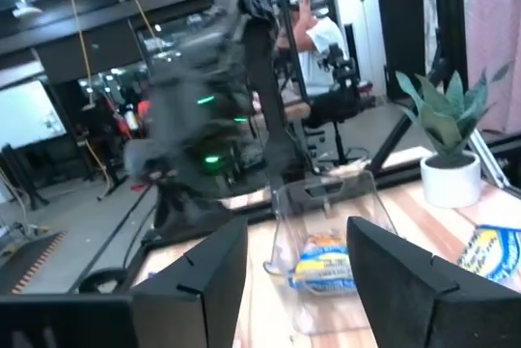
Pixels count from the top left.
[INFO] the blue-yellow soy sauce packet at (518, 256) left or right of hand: right
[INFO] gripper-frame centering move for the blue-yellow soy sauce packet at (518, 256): right by 25 cm, down by 13 cm
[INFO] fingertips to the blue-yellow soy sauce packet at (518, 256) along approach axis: 18 cm
